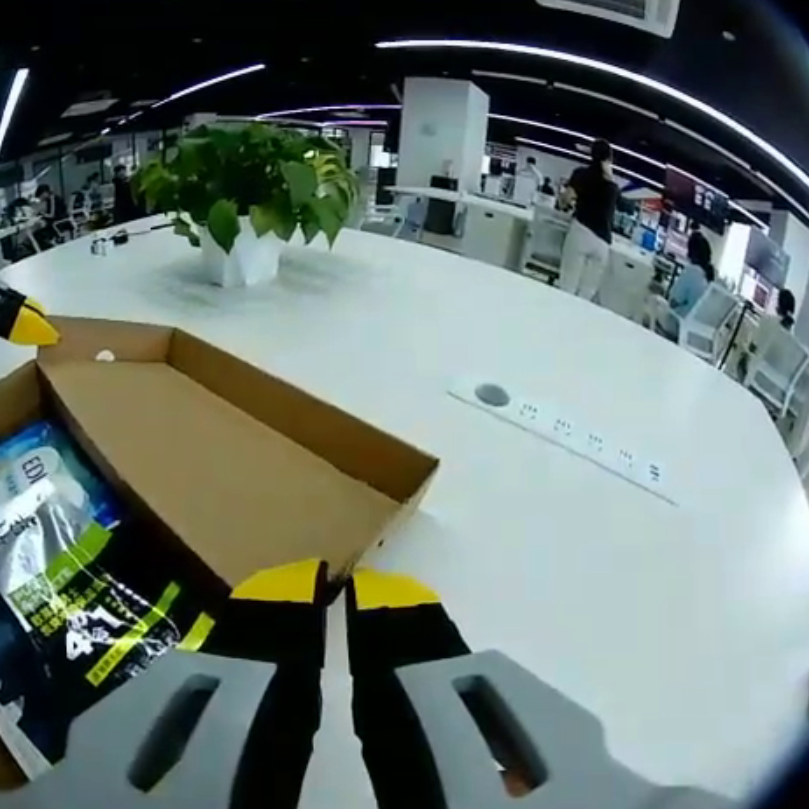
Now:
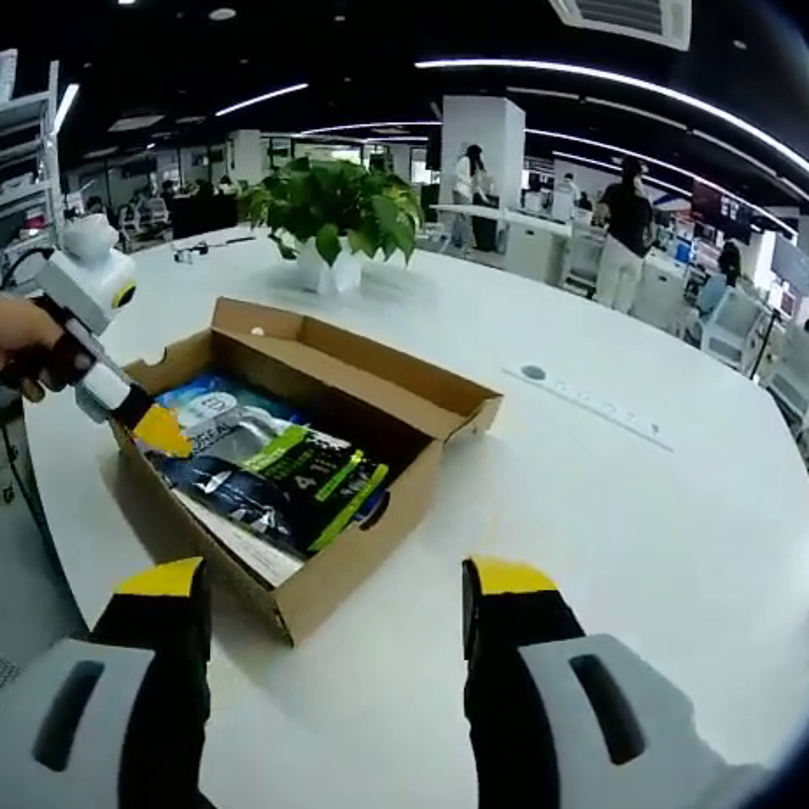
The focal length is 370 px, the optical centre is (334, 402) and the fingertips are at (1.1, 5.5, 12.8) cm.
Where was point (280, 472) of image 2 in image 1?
[53, 620]
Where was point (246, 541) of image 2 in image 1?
[7, 723]
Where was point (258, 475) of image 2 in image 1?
[23, 622]
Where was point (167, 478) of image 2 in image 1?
out of view
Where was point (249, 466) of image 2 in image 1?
[18, 603]
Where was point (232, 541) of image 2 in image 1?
out of view
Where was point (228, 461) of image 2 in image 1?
out of view
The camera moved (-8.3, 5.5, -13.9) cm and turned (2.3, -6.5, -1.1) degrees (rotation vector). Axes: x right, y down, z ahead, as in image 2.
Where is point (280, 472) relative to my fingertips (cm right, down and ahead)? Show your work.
Same point in image 1: (53, 620)
Lens distortion: too large to triangulate
Depth by eye ≈ 26.3 cm
Right of the camera = (x − centre x) × depth / focal length = (280 − 334) × 26.3 / 370 = -3.8 cm
Down from the camera = (y − centre y) × depth / focal length = (472 − 402) × 26.3 / 370 = 5.0 cm
Offset = (right, down, depth) − fingertips = (-3.8, 5.0, 26.3) − (1.1, 5.5, 12.8) = (-4.9, -0.5, 13.5) cm
Between the fingers? no
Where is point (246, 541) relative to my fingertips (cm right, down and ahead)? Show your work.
Same point in image 1: (7, 723)
Lens distortion: too large to triangulate
Depth by eye ≈ 20.8 cm
Right of the camera ≈ -5.3 cm
Down from the camera ≈ 8.5 cm
Offset = (right, down, depth) − fingertips = (-5.3, 8.5, 20.8) − (1.1, 5.5, 12.8) = (-6.4, 3.0, 8.0) cm
Between the fingers? no
